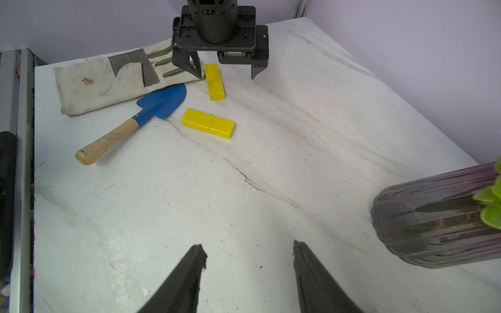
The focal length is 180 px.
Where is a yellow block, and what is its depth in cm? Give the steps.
Position in the image: (204, 122)
Edges: (183, 115), (232, 130)
Size in pixels = sqrt((232 - 183)^2 + (130 - 115)^2) = 51 px
True size ≈ 9.2 cm
Distance = focal length * true size / size in pixels = 180 * 9.2 / 51 = 32.5 cm
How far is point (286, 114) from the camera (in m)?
0.368
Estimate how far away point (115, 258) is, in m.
0.212
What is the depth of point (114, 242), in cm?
22.0
